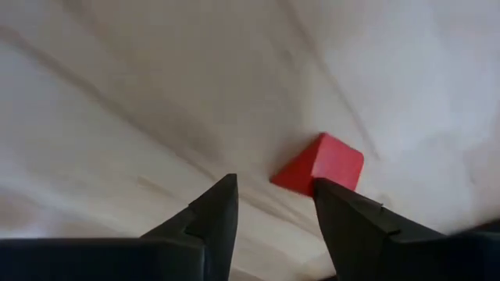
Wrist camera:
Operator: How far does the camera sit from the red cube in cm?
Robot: 11.0 cm
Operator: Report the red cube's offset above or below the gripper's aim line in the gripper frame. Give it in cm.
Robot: Up by 0.7 cm
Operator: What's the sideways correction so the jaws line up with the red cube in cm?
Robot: Right by 1.9 cm
